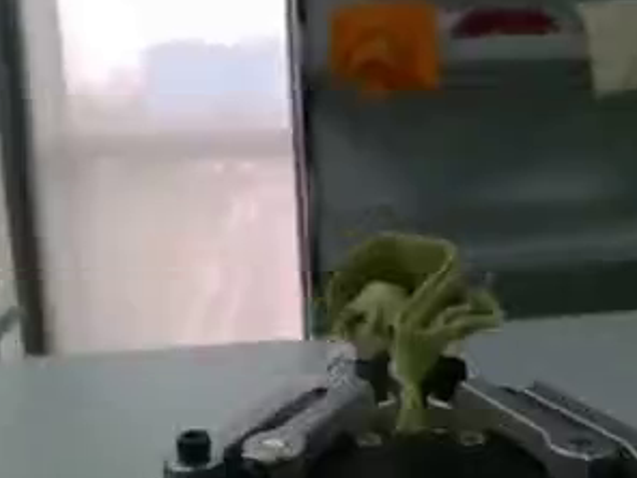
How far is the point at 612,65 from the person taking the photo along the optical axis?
117.3cm

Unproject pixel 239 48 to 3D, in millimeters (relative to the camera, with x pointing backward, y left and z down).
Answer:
(-1700, 186, -460)

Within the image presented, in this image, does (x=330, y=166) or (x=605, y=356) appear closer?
(x=605, y=356)

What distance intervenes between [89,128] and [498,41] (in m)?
1.040

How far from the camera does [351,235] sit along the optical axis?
138.2cm

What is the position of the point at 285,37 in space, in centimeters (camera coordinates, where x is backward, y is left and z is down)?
(-166.4, 7.7, -47.7)

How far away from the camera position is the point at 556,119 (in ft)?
5.101

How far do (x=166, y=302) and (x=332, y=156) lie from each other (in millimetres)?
610

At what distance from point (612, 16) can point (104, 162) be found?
121.2 cm

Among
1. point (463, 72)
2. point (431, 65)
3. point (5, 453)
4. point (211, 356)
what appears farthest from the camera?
point (463, 72)

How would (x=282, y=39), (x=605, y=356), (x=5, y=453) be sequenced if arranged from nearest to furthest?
(x=5, y=453)
(x=605, y=356)
(x=282, y=39)

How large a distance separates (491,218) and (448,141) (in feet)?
0.706

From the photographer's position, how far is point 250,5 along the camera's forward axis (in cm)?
167.6

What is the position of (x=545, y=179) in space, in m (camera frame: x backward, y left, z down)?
(-1.583, -0.519, -0.135)

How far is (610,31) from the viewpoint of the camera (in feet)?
3.825

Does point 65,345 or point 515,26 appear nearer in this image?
point 515,26

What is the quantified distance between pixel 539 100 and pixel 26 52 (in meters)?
1.217

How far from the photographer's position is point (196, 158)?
176.2 centimetres

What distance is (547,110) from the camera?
61.00 inches

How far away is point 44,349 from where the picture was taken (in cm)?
188.2

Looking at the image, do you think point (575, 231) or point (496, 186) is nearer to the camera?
point (575, 231)

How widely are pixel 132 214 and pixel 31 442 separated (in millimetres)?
1324

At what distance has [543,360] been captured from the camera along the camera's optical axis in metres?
0.596
